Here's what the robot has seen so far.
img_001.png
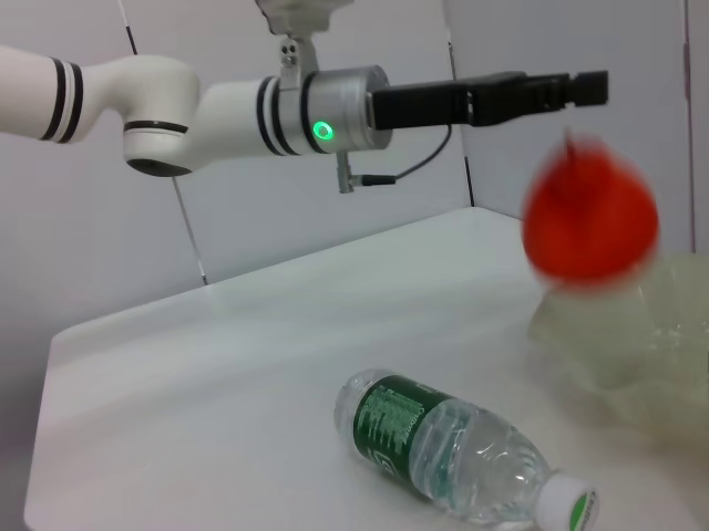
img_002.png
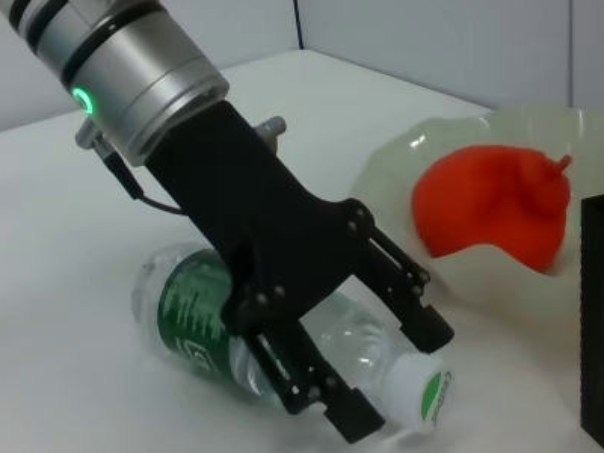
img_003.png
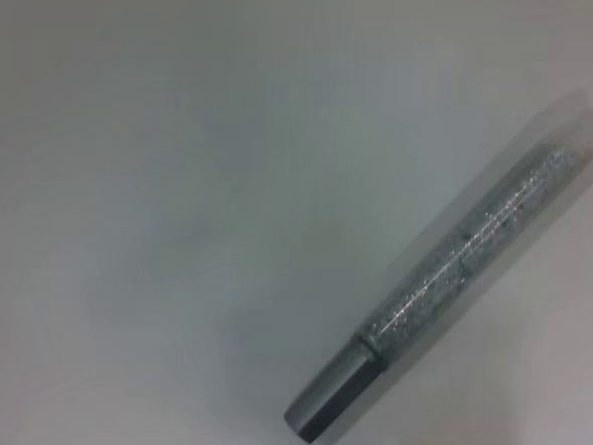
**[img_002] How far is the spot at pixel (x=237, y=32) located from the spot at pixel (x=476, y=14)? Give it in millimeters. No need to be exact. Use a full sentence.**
Going straight from the spot at pixel (x=237, y=32) to the spot at pixel (x=476, y=14) covers 321 millimeters.

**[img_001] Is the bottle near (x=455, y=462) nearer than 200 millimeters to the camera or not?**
No.

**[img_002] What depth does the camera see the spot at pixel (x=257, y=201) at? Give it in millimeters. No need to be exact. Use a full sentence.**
Seen from the camera, the spot at pixel (x=257, y=201) lies at a depth of 370 millimeters.

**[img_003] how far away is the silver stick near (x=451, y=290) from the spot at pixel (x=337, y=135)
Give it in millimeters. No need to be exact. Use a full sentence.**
The 3D distance between the spot at pixel (x=337, y=135) and the silver stick near (x=451, y=290) comes to 58 millimeters.

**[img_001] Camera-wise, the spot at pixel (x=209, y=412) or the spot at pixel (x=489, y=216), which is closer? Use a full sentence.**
Comparing how far the spot at pixel (x=209, y=412) and the spot at pixel (x=489, y=216) are from the camera, the nearer is the spot at pixel (x=209, y=412).

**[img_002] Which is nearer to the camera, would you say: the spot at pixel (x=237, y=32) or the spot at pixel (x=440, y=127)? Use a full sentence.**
Between the spot at pixel (x=237, y=32) and the spot at pixel (x=440, y=127), the lens is nearest to the spot at pixel (x=440, y=127).

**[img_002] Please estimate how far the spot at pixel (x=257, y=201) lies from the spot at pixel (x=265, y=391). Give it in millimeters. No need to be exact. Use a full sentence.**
A string stretched from the spot at pixel (x=257, y=201) to the spot at pixel (x=265, y=391) would measure 110 millimeters.

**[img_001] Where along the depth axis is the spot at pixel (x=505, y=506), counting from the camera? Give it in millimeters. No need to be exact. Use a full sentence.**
Relative to the camera, the spot at pixel (x=505, y=506) sits at a depth of 359 millimeters.

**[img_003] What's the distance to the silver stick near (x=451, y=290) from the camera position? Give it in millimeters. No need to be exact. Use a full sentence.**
Seen from the camera, the silver stick near (x=451, y=290) lies at a depth of 179 millimeters.

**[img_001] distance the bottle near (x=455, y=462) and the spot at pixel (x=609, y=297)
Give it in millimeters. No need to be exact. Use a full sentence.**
The bottle near (x=455, y=462) and the spot at pixel (x=609, y=297) sit about 243 millimeters from each other.

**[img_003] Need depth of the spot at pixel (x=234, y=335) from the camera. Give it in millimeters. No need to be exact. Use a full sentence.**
Measured from the camera, the spot at pixel (x=234, y=335) is 188 millimeters away.

